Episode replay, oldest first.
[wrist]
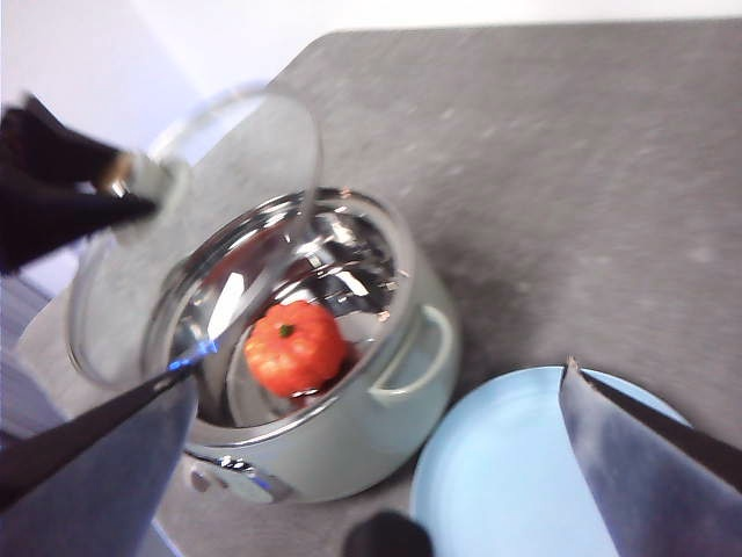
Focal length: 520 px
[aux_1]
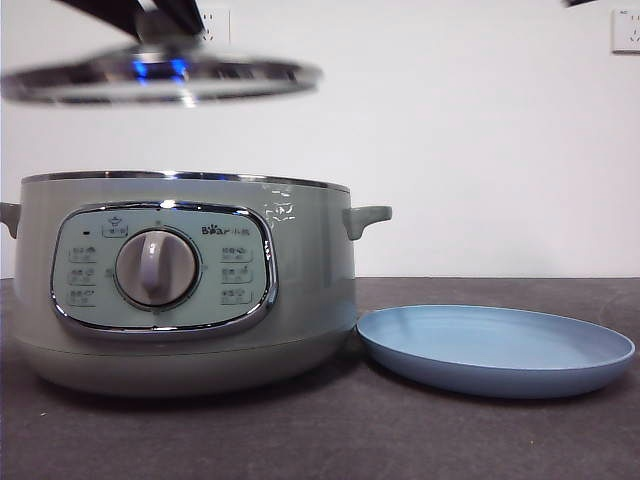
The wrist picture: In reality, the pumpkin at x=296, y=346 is 7.8 centimetres wide.
